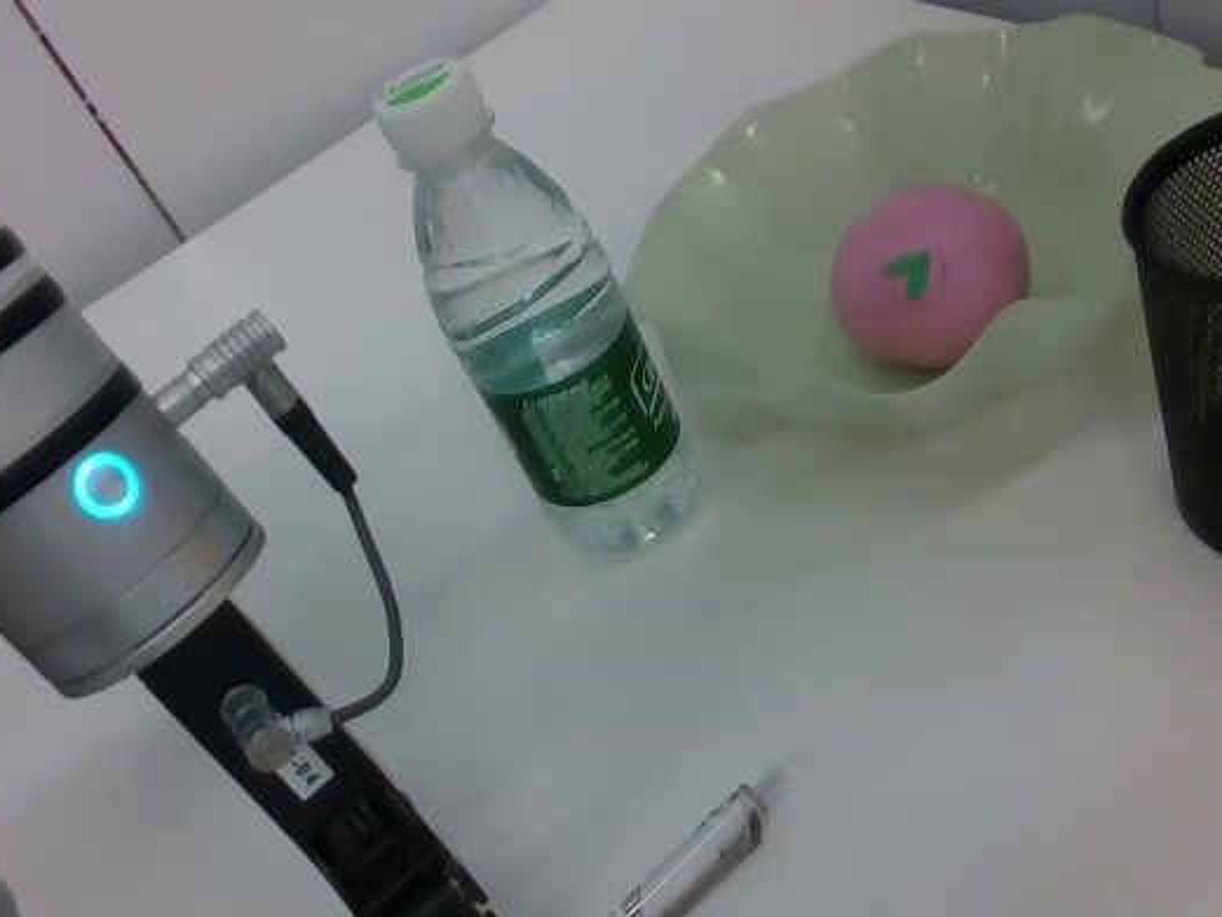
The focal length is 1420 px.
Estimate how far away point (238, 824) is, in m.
0.499
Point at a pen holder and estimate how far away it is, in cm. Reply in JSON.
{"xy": [1218, 216], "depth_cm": 40.1}
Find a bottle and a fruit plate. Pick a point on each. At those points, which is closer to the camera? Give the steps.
Bottle: at (526, 294), depth ≈ 45.0 cm
Fruit plate: at (1042, 116), depth ≈ 55.6 cm
Compare the depths: 45.0 < 55.6
Answer: bottle
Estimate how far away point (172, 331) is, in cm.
80.3
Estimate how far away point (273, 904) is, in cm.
46.7
